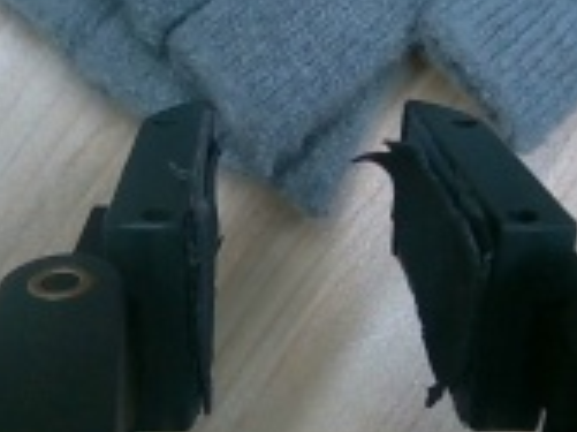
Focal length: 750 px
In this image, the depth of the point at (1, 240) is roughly 4.8 inches.
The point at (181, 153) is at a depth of 3.6 inches.
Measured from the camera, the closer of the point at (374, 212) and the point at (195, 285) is the point at (195, 285).
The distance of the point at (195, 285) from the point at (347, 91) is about 2.1 inches.
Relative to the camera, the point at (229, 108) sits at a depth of 4.6 inches.
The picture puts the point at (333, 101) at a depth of 4.8 inches.
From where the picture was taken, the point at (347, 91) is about 4.8 inches away.
